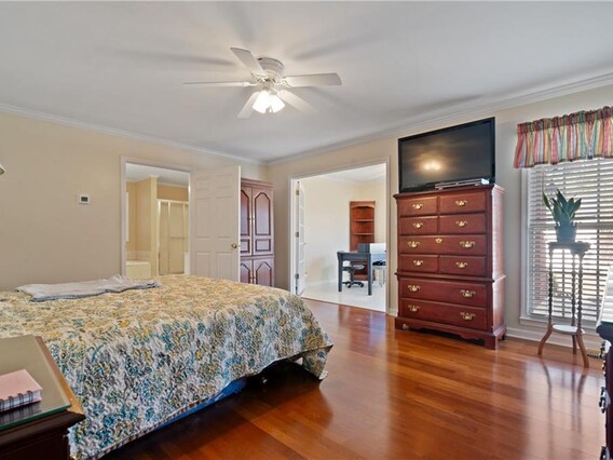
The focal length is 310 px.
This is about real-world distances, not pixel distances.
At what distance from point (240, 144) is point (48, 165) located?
2293 millimetres

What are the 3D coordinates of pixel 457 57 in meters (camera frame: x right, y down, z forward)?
(1.18, -1.34, 2.39)

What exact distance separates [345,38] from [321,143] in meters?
2.53

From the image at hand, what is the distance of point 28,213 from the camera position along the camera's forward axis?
11.5 ft

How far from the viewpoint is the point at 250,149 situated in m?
5.08

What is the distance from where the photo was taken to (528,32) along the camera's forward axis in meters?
2.07

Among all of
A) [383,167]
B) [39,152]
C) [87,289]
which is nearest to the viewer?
[87,289]

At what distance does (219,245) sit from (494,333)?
3514 mm

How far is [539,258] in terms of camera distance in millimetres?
3003

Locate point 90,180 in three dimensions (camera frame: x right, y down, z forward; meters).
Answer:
(-2.62, -0.60, 3.93)

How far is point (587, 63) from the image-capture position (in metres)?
2.43

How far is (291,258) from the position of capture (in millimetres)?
5473

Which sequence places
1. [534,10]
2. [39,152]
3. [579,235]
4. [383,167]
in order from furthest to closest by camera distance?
[383,167], [39,152], [579,235], [534,10]

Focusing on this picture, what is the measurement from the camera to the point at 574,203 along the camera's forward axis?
2.51 m

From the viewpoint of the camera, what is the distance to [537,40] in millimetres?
2148

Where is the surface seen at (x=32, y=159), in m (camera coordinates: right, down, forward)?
(-2.98, -0.77, 3.55)

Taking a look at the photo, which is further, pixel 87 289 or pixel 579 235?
pixel 579 235

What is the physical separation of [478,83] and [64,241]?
15.4ft

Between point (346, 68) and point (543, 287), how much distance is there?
2.78m

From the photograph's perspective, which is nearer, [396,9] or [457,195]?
[396,9]

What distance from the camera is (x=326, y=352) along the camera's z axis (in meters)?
2.33

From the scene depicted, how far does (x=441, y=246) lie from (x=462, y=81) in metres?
1.56

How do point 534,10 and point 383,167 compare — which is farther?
point 383,167
